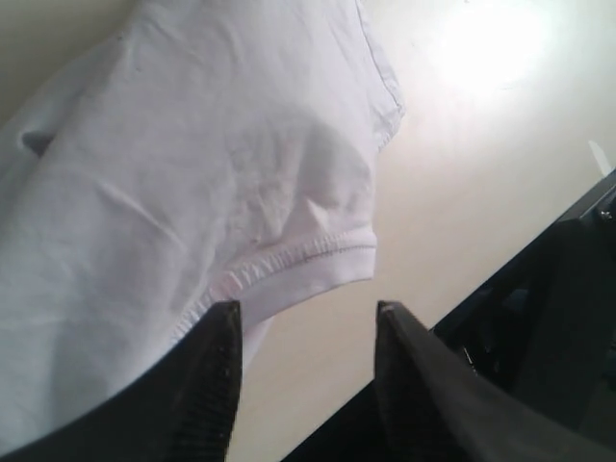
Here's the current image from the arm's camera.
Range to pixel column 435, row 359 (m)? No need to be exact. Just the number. 0.09
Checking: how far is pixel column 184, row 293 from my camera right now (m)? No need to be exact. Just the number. 0.20
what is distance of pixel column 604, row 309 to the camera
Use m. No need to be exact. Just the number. 0.45
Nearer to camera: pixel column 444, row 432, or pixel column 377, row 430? pixel column 444, row 432
